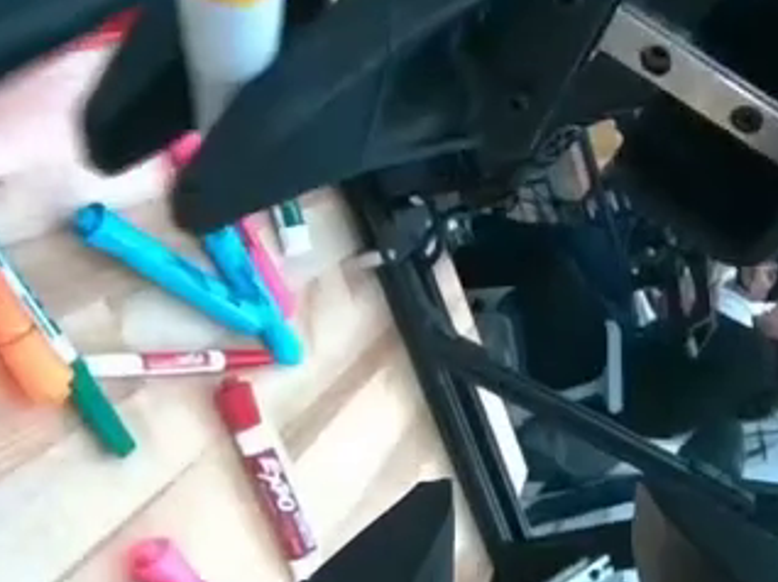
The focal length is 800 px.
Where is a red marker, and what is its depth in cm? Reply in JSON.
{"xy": [260, 446], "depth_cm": 42.1}
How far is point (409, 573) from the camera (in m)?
0.076
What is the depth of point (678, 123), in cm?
17.1
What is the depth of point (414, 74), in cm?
12.6
